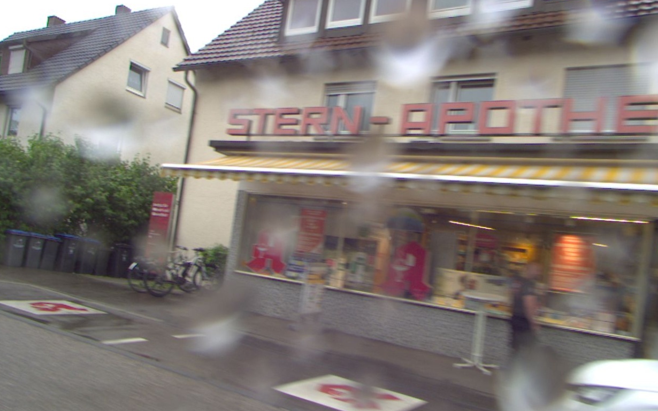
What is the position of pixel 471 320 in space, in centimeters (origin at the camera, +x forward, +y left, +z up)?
(855, -234, -182)

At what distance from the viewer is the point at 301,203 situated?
1128cm

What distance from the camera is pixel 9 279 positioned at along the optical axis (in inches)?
434

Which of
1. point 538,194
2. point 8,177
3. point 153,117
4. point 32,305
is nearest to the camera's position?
point 538,194

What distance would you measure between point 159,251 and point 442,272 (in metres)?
7.47

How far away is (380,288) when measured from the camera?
10.0 m

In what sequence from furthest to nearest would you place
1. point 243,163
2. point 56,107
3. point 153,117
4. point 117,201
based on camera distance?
point 153,117, point 56,107, point 117,201, point 243,163

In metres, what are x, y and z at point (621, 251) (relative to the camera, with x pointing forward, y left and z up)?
(14.06, -7.79, -1.20)

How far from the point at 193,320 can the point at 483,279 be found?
16.7ft

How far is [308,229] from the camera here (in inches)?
425

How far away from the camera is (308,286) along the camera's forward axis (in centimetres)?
931

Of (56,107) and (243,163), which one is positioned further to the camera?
(56,107)

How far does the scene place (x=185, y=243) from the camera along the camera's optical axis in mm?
14886

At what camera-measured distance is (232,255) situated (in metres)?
11.3

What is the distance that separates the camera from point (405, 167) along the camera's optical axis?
8568mm

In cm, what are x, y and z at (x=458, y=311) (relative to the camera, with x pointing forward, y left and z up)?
(869, -216, -170)

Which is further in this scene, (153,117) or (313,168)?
(153,117)

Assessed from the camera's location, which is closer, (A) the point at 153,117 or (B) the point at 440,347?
(B) the point at 440,347

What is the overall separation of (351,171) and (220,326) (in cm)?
336

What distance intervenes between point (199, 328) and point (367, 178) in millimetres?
3607

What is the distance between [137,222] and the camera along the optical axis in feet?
54.9

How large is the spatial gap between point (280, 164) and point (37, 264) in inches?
340

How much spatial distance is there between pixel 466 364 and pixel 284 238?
4.67m
